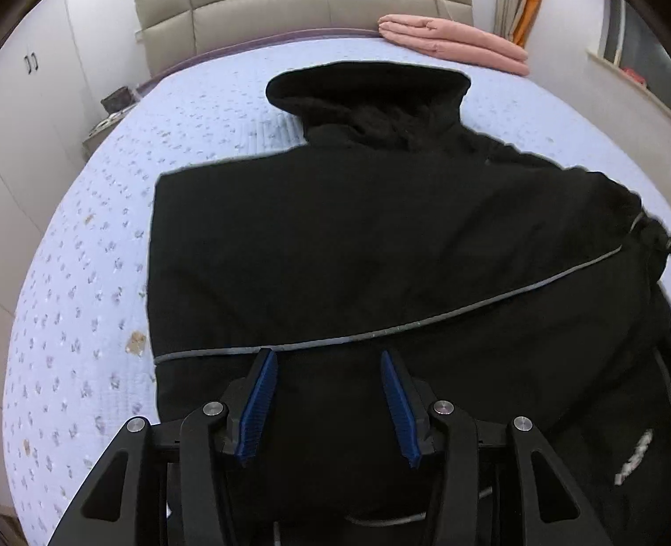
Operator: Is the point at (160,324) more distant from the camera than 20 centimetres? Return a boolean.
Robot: false
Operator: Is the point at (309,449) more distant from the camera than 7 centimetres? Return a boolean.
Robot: true
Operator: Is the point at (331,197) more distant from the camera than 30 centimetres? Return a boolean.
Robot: false
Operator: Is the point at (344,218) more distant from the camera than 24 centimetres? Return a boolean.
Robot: false
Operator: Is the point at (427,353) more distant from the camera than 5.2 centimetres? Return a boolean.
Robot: true
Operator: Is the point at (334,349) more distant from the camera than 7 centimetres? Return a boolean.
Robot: true
